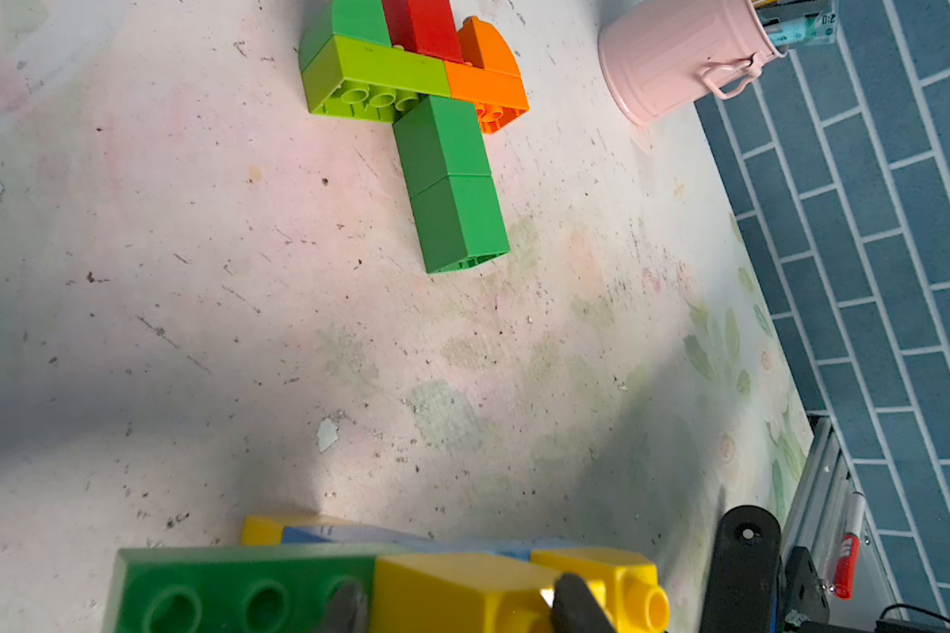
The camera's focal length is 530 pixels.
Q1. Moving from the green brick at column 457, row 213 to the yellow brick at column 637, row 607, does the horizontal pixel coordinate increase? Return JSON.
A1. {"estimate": "yes"}

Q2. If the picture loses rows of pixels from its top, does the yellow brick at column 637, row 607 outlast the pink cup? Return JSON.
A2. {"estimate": "yes"}

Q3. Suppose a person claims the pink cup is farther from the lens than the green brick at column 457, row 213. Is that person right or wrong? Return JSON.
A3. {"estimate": "right"}

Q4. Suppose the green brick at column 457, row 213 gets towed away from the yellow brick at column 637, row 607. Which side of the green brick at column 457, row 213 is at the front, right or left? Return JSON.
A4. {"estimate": "left"}

